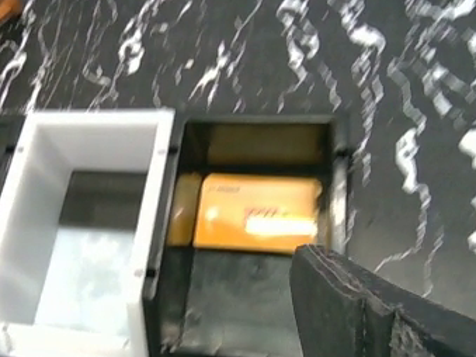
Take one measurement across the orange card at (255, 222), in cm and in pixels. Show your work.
Physical size ≈ 6.0 cm
Edges: (254, 250), (259, 175)
Size in the image = √((259 − 254)² + (250 − 175)²) = 75 px
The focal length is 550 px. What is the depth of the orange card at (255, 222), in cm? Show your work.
Distance from the camera = focal length × physical size / size in the image = 550 × 6.0 / 75 = 44.0 cm
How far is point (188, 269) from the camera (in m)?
0.412
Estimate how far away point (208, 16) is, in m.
0.540
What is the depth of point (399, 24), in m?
0.477
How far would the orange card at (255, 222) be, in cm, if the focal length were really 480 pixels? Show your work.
Distance from the camera = focal length × physical size / size in the image = 480 × 6.0 / 75 = 38.4 cm
